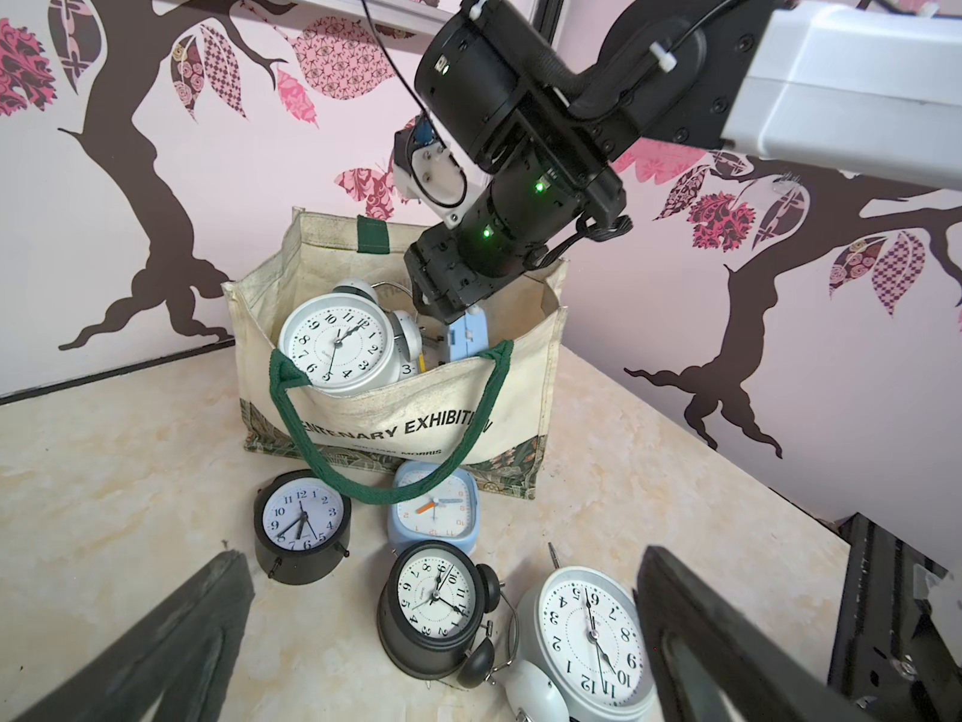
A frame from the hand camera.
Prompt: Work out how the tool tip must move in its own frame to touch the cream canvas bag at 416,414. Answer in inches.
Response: Left: 0.6 in, down: 4.2 in, forward: 8.1 in

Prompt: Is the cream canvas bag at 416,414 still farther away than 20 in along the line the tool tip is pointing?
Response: No

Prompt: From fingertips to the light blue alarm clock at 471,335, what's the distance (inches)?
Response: 9.5 in

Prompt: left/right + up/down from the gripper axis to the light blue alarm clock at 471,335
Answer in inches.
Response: Right: 1.1 in, down: 2.1 in

